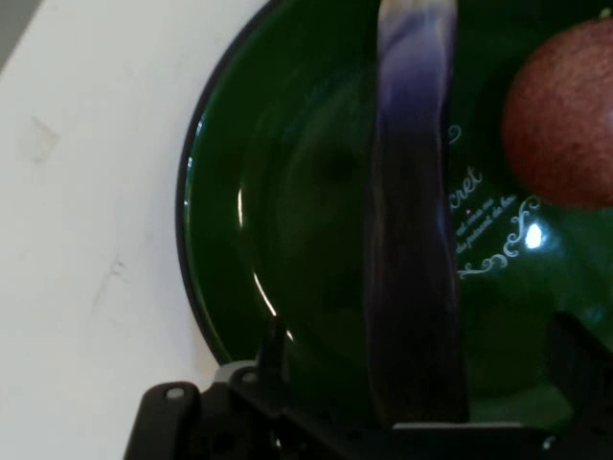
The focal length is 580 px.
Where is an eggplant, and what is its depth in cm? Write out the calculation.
Pixel: (412, 309)
Edges: (365, 213), (449, 211)
Span in pixels = sqrt((449 - 365)^2 + (213 - 211)^2) = 84 px
True span: about 3.2 cm
Depth = focal length * true span / span in pixels = 580 * 3.2 / 84 = 22.1 cm
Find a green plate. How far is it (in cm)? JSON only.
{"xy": [271, 176], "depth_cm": 26.2}
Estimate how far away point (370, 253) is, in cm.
22.2
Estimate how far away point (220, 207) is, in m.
0.257
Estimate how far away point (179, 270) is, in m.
0.278
